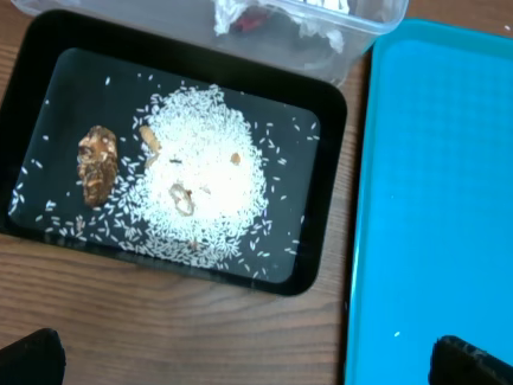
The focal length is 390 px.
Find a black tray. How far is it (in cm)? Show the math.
Location: (79, 51)
Edge pixels: (136, 262), (185, 44)
Span in the image = √((185 − 136)² + (262 − 44)²) = 223 px
Actual span ≈ 18.8 cm
Depth = focal length × actual span ÷ span in the image = 390 × 18.8 ÷ 223 = 32.9 cm
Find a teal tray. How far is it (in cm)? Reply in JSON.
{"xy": [488, 261], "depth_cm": 36.8}
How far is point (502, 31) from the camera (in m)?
0.413
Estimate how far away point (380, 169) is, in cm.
36.7
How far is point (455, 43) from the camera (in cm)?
39.7
